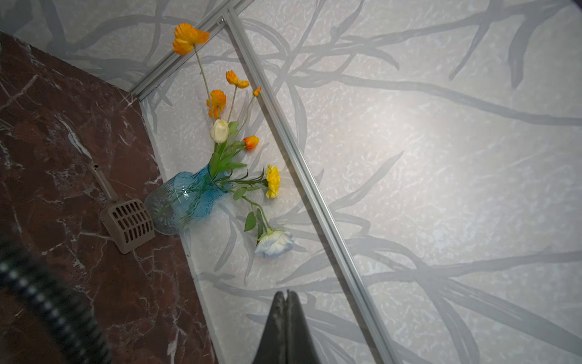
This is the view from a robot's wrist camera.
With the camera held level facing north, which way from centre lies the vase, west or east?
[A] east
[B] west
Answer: [B] west
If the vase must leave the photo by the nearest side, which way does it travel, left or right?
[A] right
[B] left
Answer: [B] left
